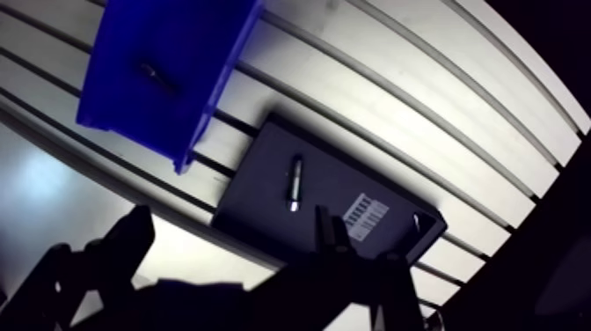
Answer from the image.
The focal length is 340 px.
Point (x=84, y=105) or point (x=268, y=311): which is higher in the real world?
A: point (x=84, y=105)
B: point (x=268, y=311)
B
